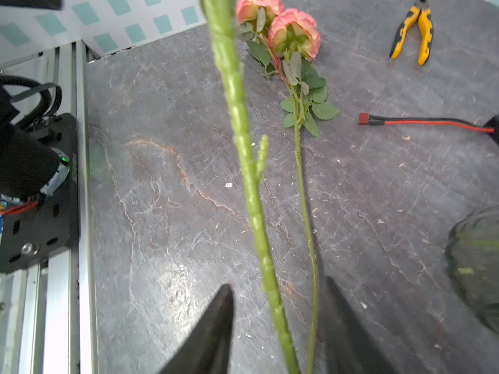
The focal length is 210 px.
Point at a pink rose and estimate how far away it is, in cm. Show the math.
Position in the image: (297, 38)
Edge pixels: (269, 30), (319, 37)
Size in pixels = sqrt((319 - 269)^2 + (37 - 30)^2) = 50 px
Physical size ≈ 7.4 cm
Distance from the camera = focal length * physical size / size in pixels = 210 * 7.4 / 50 = 31.1 cm
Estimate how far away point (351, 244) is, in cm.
20.6
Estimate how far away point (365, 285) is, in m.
0.188
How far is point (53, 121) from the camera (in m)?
0.296
